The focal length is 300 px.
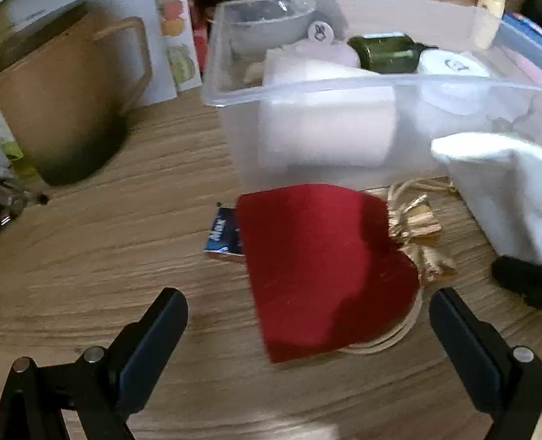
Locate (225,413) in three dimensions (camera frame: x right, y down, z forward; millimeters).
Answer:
(-21, 80, 105)

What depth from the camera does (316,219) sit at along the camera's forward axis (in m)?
0.132

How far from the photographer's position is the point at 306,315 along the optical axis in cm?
11.2

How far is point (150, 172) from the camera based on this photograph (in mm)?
190

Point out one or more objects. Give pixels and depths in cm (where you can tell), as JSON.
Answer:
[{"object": "red velvet pouch", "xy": [324, 262], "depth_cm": 12.3}, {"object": "cream bottle", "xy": [491, 12]}, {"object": "tan mug", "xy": [59, 95], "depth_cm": 13.9}, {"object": "green bottle", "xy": [383, 49], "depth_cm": 19.6}, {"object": "clear plastic bin", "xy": [310, 90]}, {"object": "gold bow", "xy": [418, 223], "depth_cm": 11.9}]

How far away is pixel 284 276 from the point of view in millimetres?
122

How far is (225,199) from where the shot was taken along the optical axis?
0.559 feet

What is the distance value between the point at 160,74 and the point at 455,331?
10.35 inches

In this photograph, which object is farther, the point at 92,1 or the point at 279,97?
the point at 92,1

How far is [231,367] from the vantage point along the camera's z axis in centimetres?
11.7

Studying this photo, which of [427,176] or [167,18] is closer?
[427,176]

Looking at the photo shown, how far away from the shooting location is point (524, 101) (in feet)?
0.372

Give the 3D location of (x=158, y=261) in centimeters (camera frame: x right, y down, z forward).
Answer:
(-5.9, 2.2, 15.0)

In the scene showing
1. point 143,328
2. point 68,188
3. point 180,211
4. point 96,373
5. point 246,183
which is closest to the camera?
point 96,373

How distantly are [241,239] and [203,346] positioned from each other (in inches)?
2.02

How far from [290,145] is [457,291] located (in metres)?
0.107

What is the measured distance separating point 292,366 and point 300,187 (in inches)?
3.14

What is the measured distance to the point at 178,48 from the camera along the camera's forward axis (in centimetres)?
21.3
